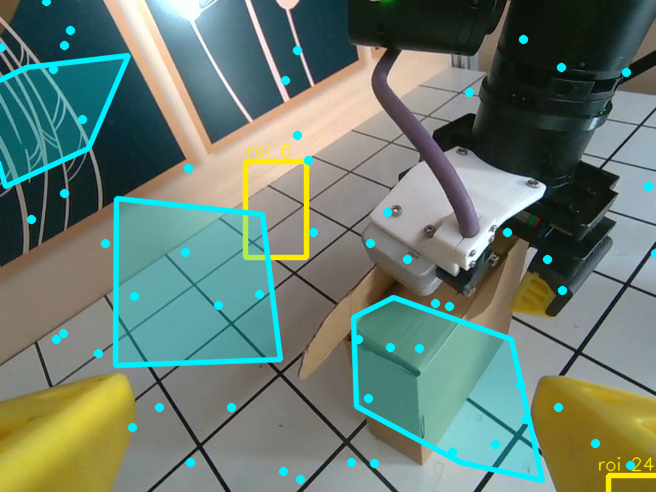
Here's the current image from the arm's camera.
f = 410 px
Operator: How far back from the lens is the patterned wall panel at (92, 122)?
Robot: 47.9 cm
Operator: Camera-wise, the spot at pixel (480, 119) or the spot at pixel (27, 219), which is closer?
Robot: The spot at pixel (480, 119)
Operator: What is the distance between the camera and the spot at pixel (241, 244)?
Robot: 58.8 cm
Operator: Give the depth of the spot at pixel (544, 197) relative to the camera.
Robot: 20.0 cm
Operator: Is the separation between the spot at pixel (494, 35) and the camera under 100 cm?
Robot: Yes
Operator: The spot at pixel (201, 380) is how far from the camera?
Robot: 43.4 cm
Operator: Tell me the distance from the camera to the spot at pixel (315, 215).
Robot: 59.7 cm
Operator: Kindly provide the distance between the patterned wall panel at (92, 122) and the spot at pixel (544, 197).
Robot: 49.3 cm
